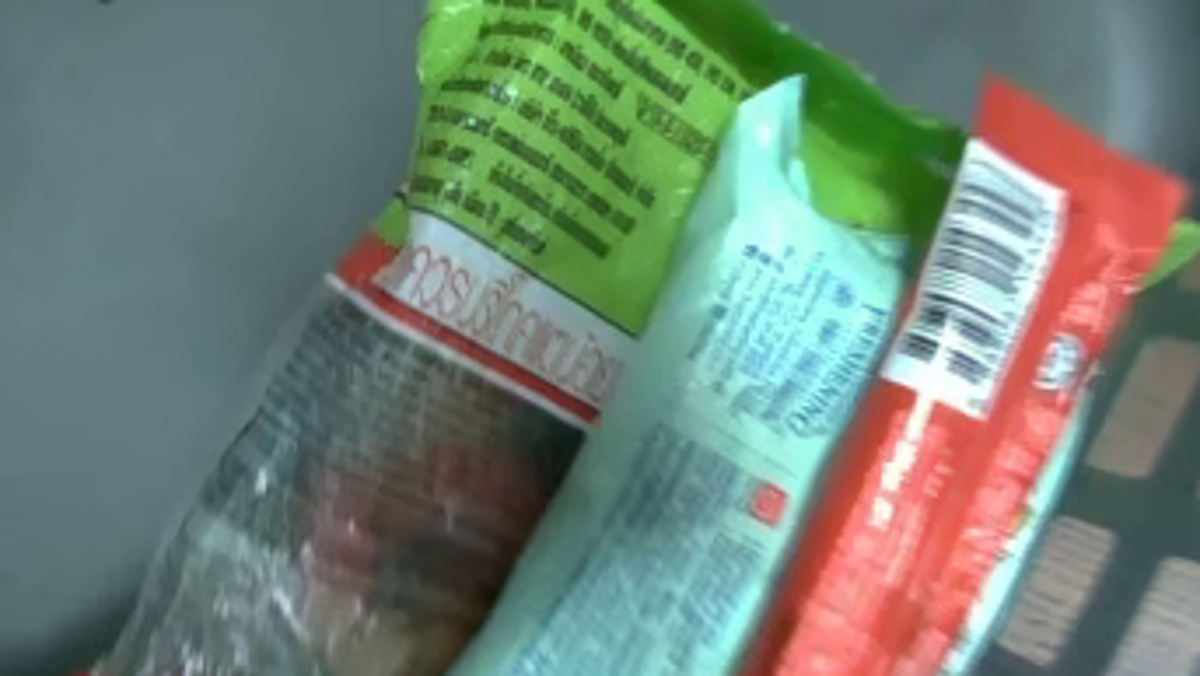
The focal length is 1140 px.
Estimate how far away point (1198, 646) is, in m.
0.17
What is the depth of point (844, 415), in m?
0.15
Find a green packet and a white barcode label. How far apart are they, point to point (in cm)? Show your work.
Green packet: pixel (348, 537), depth: about 15.6 cm
White barcode label: pixel (991, 253), depth: about 14.5 cm
Difference in the image plane: about 9.2 cm
Depth difference = 15.6 - 14.5 = 1.1 cm
Distance = sqrt(difference in the image plane^2 + depth difference^2) = sqrt(9.2^2 + 1.1^2) = 9.3 cm
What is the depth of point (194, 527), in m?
0.15
